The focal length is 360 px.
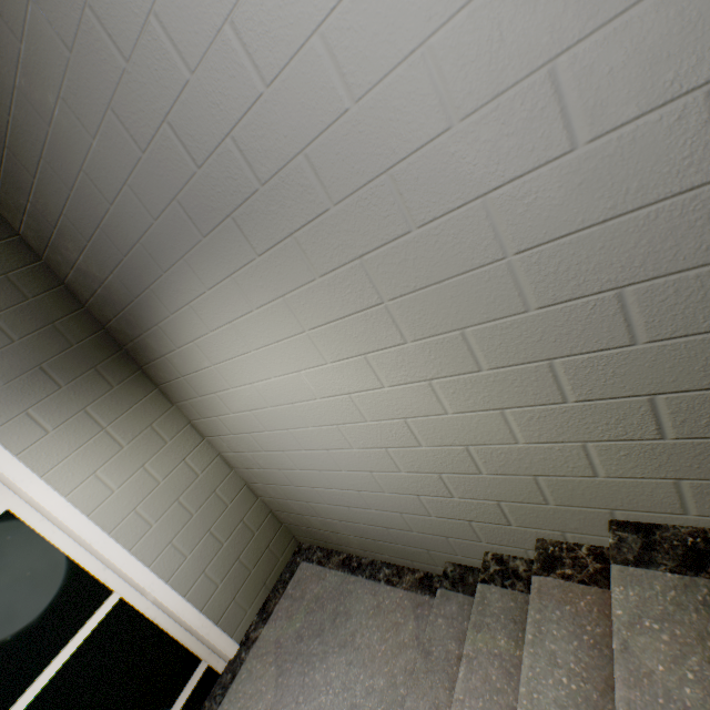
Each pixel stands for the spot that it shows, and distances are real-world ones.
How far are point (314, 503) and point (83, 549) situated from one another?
4.57 feet

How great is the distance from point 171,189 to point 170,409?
1668 millimetres

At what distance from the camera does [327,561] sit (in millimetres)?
2715

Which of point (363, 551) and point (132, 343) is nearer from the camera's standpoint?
point (132, 343)

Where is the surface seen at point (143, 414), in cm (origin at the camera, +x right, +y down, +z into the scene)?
(-141, 40, 237)

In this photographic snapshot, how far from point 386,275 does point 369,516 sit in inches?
63.3

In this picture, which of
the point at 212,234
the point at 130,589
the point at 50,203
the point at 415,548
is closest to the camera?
the point at 212,234

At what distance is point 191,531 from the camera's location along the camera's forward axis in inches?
96.2

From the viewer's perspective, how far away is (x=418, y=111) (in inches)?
32.0

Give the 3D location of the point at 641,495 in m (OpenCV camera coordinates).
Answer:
(0.93, 0.46, 1.15)

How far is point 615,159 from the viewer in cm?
71

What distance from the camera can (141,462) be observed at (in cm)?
230

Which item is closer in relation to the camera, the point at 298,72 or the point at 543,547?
the point at 298,72

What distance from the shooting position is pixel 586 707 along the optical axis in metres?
1.06

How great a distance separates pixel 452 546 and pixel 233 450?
1.56 metres

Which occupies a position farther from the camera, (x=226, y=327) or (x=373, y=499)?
(x=373, y=499)

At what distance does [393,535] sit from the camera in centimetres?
215

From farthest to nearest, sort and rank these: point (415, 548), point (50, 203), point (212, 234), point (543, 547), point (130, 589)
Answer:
point (130, 589) → point (415, 548) → point (50, 203) → point (543, 547) → point (212, 234)

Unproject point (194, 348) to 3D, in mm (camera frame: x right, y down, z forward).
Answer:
(-871, -33, 1930)

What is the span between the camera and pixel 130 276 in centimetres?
180

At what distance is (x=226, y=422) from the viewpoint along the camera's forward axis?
2297 millimetres

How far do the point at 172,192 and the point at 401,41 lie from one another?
0.96 m

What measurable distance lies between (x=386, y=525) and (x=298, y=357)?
48.4 inches
